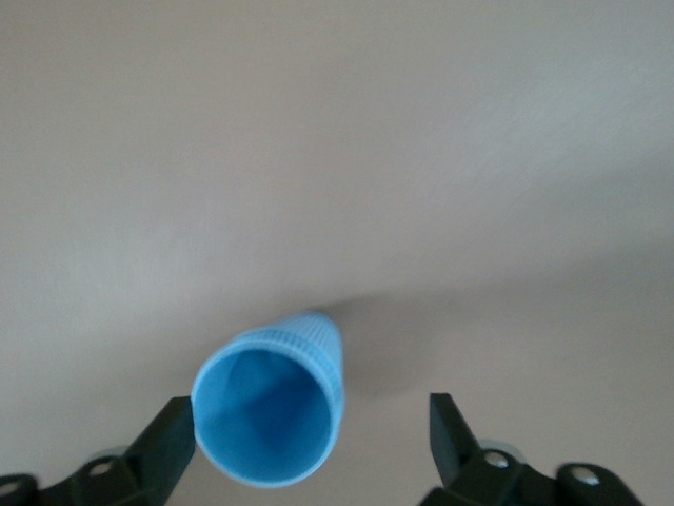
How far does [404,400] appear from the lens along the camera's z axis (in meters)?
0.34

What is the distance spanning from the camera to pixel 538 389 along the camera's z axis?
327 millimetres

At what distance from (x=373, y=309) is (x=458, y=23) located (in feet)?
0.76

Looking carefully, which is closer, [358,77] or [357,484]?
[358,77]

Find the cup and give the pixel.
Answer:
(272, 407)

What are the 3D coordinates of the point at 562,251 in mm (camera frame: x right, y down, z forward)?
(173, -3, 315)

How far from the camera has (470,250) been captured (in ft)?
1.06

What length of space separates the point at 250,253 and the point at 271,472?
18.9 cm

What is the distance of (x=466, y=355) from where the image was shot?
33.3cm

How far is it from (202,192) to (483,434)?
12.34 inches

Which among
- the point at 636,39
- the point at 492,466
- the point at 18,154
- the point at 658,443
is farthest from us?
the point at 18,154

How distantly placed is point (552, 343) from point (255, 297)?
246 mm

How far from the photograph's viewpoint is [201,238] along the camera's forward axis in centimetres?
35.5

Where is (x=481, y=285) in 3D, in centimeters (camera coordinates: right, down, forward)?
(11.4, 2.4, 32.6)

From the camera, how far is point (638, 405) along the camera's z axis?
318mm

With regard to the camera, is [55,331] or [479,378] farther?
[55,331]

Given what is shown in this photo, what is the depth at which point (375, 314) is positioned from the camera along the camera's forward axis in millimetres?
340

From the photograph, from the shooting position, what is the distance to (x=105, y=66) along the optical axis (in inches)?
13.85
